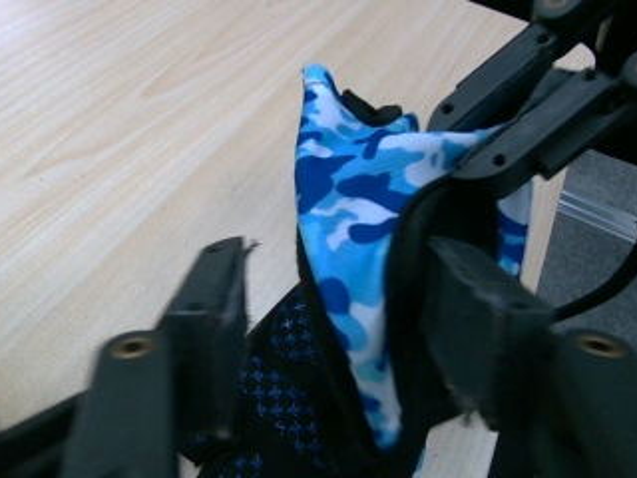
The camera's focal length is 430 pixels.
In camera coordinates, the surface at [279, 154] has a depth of 25.6cm.
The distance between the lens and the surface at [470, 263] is 8.4cm.
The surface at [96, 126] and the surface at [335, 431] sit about 21.2cm from each other.
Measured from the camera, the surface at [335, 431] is 16.1cm away.
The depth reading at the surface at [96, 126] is 24.7cm.
